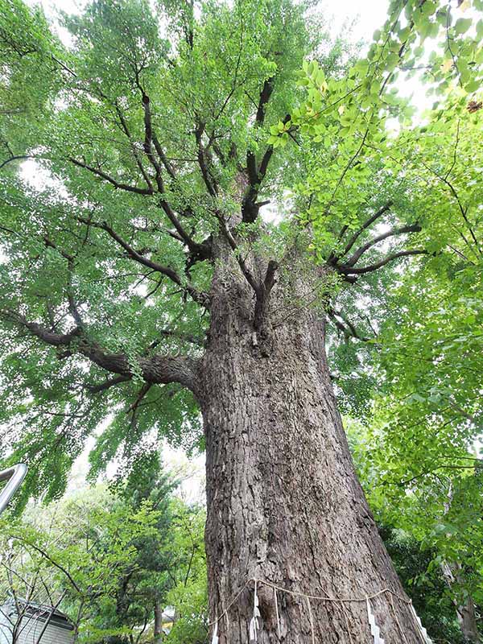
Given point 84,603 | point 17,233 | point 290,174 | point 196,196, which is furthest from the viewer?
point 84,603

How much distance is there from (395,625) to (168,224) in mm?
4970

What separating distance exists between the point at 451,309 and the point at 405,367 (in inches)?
26.3

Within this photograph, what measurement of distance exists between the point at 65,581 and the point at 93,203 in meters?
6.42

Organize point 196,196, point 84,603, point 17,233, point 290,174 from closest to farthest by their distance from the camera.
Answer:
point 17,233 < point 196,196 < point 290,174 < point 84,603

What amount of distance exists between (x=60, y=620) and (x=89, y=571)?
760cm

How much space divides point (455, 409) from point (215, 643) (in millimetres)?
2534

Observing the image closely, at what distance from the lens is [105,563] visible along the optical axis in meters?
5.88

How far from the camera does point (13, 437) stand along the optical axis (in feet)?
14.0

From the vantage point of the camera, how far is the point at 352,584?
1.40 meters

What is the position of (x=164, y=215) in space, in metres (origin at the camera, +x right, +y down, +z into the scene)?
(-1.08, -1.50, 4.50)

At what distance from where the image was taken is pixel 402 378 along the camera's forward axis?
335 cm

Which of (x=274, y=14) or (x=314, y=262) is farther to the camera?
(x=274, y=14)

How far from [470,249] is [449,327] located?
73 centimetres

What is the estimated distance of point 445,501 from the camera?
11.0 feet

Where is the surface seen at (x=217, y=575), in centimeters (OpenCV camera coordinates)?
(-12, 129, 163)

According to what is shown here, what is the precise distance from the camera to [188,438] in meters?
5.52

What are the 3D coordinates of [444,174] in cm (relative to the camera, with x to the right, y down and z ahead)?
(193, -140, 304)

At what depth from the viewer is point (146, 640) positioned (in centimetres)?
1005

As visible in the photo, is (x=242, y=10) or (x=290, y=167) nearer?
(x=242, y=10)

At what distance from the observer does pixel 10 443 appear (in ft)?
13.9

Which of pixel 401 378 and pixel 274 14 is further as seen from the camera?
pixel 274 14

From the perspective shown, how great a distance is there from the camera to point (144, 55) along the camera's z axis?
3240 mm
